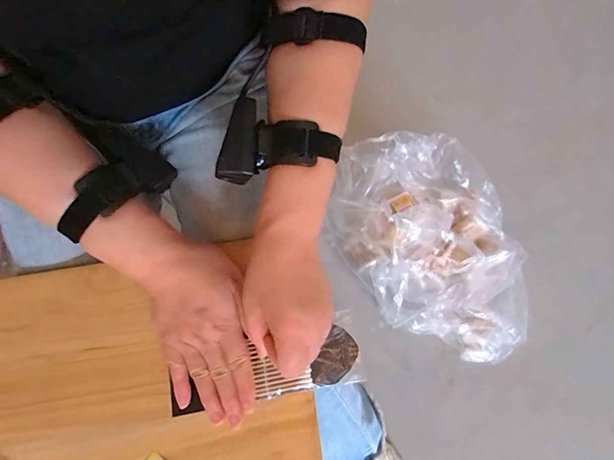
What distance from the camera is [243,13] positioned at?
0.36 metres

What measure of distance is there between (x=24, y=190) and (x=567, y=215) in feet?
3.45

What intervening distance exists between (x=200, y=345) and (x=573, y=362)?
84.4 cm

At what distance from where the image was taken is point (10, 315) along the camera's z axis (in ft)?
1.27

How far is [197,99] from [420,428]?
2.501 ft

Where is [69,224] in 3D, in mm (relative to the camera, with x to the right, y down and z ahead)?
(-206, -5, 325)

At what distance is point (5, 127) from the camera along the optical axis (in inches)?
11.34

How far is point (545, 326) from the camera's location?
32.84 inches

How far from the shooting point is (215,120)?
0.39 meters

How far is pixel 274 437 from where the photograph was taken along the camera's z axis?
34.4 cm

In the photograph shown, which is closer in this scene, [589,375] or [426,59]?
[589,375]

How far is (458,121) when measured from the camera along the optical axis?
39.86 inches

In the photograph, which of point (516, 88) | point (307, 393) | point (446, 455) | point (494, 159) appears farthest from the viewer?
point (494, 159)

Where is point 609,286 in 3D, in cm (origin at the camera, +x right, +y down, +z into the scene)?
(69.8, 13.1, 86.5)

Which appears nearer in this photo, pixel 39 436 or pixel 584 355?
pixel 39 436

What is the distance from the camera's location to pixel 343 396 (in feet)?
1.72

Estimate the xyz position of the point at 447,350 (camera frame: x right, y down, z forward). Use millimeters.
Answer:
(315, 269, 840)

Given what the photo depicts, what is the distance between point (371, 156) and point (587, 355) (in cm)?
64.4

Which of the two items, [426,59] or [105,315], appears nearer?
[105,315]

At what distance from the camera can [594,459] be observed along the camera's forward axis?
748 mm

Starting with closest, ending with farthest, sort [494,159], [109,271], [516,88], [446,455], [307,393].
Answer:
[307,393], [109,271], [446,455], [516,88], [494,159]

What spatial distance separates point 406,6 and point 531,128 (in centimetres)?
45.9

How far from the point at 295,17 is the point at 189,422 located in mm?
371
